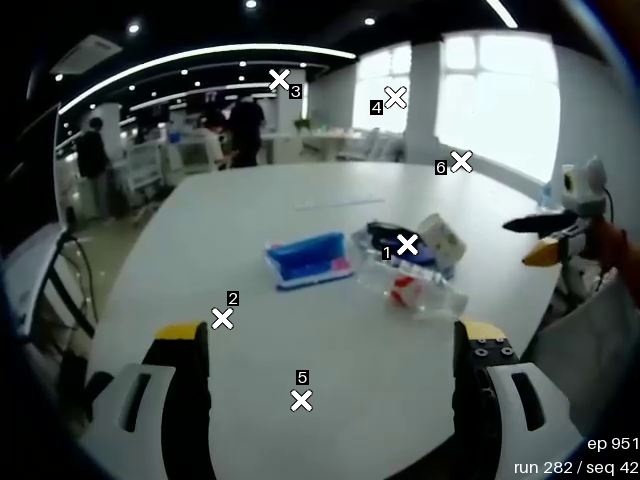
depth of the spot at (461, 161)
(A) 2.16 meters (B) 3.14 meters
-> A
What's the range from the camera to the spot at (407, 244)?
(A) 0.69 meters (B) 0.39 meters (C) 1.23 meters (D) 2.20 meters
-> B
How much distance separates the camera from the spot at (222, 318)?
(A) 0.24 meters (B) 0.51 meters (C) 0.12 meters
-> A
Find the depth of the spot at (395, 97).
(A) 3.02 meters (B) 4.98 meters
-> A
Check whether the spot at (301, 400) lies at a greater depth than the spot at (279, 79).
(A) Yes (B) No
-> B
